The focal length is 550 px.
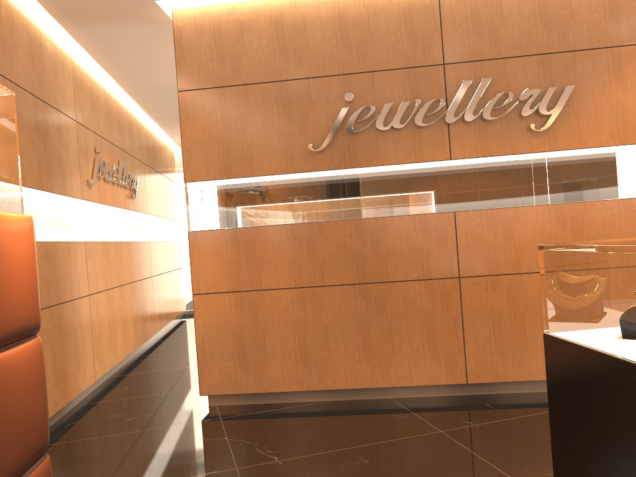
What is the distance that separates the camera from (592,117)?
13.7ft

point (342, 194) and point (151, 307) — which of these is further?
point (151, 307)

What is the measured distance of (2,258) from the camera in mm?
1942

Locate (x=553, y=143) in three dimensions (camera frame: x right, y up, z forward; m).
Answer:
(1.80, 0.73, 4.21)

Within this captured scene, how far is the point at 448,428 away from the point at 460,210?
1.63 metres

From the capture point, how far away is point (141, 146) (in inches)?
315

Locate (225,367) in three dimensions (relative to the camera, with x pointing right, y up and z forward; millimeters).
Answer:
(-755, -1053, 4480)

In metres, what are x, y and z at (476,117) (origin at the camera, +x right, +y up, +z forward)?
(1.21, 0.93, 4.21)

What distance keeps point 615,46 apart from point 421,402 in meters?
3.08

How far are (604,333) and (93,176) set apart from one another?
503cm

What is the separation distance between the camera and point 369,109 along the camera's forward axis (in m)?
4.35

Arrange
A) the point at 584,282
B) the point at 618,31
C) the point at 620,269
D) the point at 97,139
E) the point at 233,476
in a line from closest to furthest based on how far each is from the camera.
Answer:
the point at 620,269 < the point at 584,282 < the point at 233,476 < the point at 618,31 < the point at 97,139

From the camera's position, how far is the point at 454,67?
4280 millimetres

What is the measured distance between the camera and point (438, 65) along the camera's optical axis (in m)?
4.29

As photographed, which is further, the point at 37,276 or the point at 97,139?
the point at 97,139

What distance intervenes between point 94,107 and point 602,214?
4.98m

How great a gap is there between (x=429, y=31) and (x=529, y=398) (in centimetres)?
291

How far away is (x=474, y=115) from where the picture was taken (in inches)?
166

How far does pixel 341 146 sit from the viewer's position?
437 cm

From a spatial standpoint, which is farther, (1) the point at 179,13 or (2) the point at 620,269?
(1) the point at 179,13

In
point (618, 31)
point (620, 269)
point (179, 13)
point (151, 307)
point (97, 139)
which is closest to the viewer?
point (620, 269)

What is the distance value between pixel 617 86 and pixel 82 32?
14.8 ft

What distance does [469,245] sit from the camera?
4278 mm
